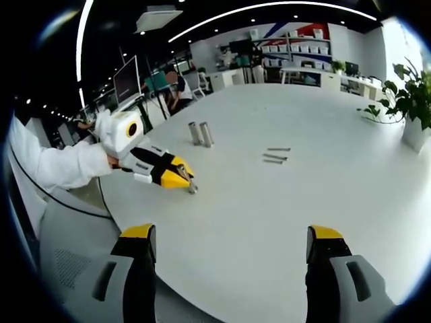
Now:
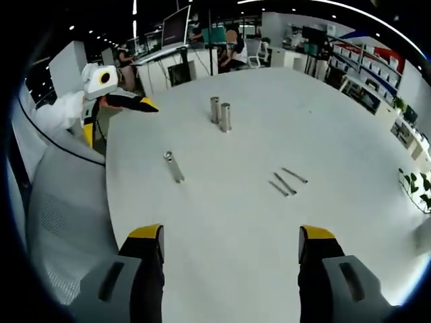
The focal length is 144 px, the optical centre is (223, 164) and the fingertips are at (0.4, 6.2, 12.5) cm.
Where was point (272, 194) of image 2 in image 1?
[269, 167]
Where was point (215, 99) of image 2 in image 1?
[192, 123]
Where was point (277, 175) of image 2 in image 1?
[266, 154]
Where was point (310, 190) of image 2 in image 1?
[295, 153]
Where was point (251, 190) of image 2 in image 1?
[253, 171]
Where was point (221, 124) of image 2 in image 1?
[205, 142]
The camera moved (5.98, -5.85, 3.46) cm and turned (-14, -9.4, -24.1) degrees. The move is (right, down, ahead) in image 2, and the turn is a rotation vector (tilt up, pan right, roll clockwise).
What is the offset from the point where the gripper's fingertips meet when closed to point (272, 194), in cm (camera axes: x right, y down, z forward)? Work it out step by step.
In image 1: (269, 167)
Lens distortion: small
Corrected for the turn = (269, 167) rotated by (14, 9.4, 24.1) degrees = (298, 157)
Disparity in y = 157 − 194 = -37 px
Pixels from centre = 157 − 164 = -7 px
Depth = (focal length × move down − pixels from centre × move ahead) ÷ disparity = (144 × (-5.85) − (-7) × 3.46) ÷ (-37) = (-842.4 − (-24.22)) ÷ (-37) = -818.18 ÷ (-37) = 22.1 cm
Right of the camera ≈ 7.9 cm
Down from the camera ≈ 4.8 cm
From the fingertips = (right, down, depth) − fingertips = (7.9, 4.8, 22.1) − (0.4, 6.2, 12.5) = (7.5, -1.4, 9.6) cm
Between the fingers? no
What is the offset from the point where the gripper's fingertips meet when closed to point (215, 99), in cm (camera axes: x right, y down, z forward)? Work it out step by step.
In image 1: (192, 123)
Lens distortion: small
Corrected for the turn = (192, 123) rotated by (14, 9.4, 24.1) degrees = (242, 78)
Disparity in x = 242 − 215 = 27 px
Pixels from centre = 242 − 223 = 19 px
Depth = (focal length × move right − pixels from centre × move ahead) ÷ disparity = (144 × 5.98 − 19 × 3.46) ÷ 27 = (861.12 − 65.74) ÷ 27 = 795.38 ÷ 27 = 29.5 cm
Right of the camera ≈ -1.9 cm
Down from the camera ≈ -14.5 cm
From the fingertips = (right, down, depth) − fingertips = (-1.9, -14.5, 29.5) − (0.4, 6.2, 12.5) = (-2.3, -20.7, 17.0) cm
Between the fingers? no
